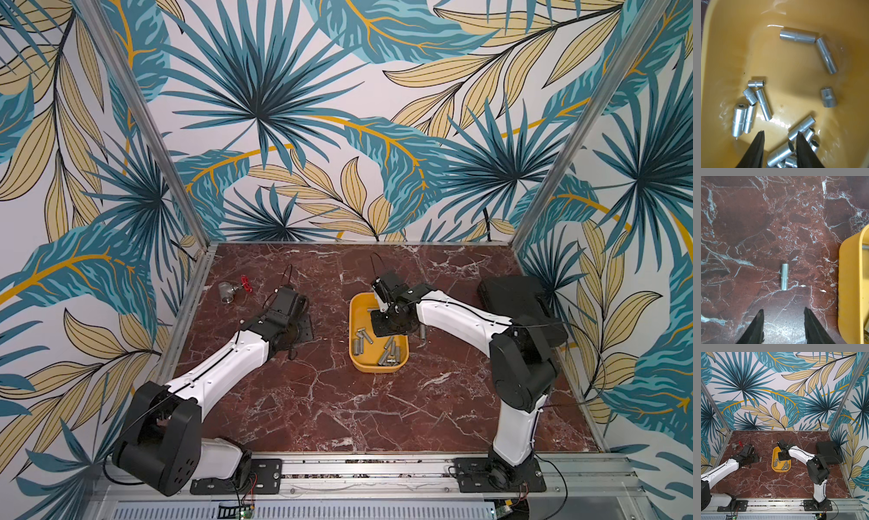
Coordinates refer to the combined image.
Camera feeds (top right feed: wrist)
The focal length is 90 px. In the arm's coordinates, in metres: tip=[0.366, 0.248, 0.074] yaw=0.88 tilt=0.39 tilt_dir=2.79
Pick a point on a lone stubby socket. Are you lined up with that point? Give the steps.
Lone stubby socket: pixel (828, 96)
Going straight down, the gripper lands at: (784, 113)
Error right in the picture ≈ 0.058 m
Error up in the picture ≈ 0.031 m
Picture right, in the arm's axes = (cos(yaw), sin(yaw)) = (cos(0.88), sin(0.88)) = (0.637, 0.771)
Picture up, in the arm's axes = (-sin(yaw), cos(yaw)) = (-0.771, 0.637)
Move = error right · picture right + error up · picture up = 0.058 · (0.637, 0.771) + 0.031 · (-0.771, 0.637) = (0.013, 0.064) m
New position = tip + move = (0.366, 0.248) + (0.013, 0.064) = (0.379, 0.312) m
Length of the move = √(0.013² + 0.064²) = 0.065 m
Lined up (within 0.02 m)? 0.065 ≥ 0.02, so no
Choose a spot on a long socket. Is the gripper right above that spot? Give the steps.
Long socket: pixel (802, 128)
Going straight down, the gripper lands at: (784, 113)
Error right in the picture ≈ 0.027 m
Error up in the picture ≈ -0.017 m
Picture right, in the arm's axes = (cos(yaw), sin(yaw)) = (cos(0.88), sin(0.88)) = (0.637, 0.771)
Picture up, in the arm's axes = (-sin(yaw), cos(yaw)) = (-0.771, 0.637)
Move = error right · picture right + error up · picture up = 0.027 · (0.637, 0.771) + (-0.017) · (-0.771, 0.637) = (0.030, 0.010) m
New position = tip + move = (0.366, 0.248) + (0.030, 0.010) = (0.396, 0.258) m
Length of the move = √(0.030² + 0.010²) = 0.032 m
Lined up (within 0.02 m)? 0.032 ≥ 0.02, so no
